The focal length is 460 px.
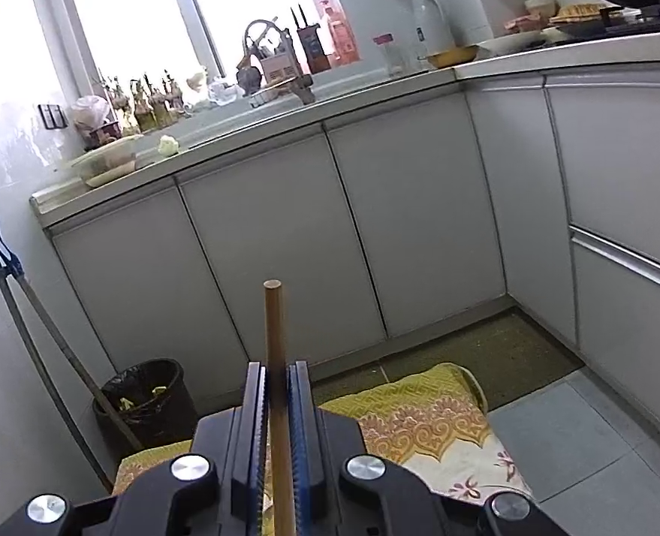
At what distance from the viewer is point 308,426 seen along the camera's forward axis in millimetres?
96

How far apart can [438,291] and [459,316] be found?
119 mm

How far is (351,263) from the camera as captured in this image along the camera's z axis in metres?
1.266

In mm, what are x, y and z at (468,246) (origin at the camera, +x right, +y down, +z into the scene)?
(403, -61, 1308)

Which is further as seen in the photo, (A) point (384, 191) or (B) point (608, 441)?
(A) point (384, 191)

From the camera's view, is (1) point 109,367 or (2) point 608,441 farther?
(1) point 109,367

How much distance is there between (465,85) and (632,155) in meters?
0.610

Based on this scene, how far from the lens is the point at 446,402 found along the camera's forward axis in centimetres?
68.7

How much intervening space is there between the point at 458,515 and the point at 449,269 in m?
1.290

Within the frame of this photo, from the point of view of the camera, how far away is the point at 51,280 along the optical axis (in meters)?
1.059

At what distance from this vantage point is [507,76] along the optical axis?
0.919 meters

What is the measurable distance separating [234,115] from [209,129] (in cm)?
10.9

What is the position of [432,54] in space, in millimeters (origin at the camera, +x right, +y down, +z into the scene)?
(381, -753, 1499)

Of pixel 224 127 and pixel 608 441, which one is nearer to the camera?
pixel 608 441

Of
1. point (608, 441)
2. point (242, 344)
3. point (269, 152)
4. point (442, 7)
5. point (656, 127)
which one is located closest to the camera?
point (656, 127)

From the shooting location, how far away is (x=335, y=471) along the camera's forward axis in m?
0.084

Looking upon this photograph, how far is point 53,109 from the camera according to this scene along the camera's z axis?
132.2 centimetres

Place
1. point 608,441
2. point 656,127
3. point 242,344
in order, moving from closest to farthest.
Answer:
point 656,127
point 608,441
point 242,344

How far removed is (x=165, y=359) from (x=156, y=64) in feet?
3.899

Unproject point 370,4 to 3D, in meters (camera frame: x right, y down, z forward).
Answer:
(0.175, -0.986, 1.537)

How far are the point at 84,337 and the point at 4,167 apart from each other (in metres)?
0.517

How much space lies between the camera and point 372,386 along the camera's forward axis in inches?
51.55

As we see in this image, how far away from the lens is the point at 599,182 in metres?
0.748
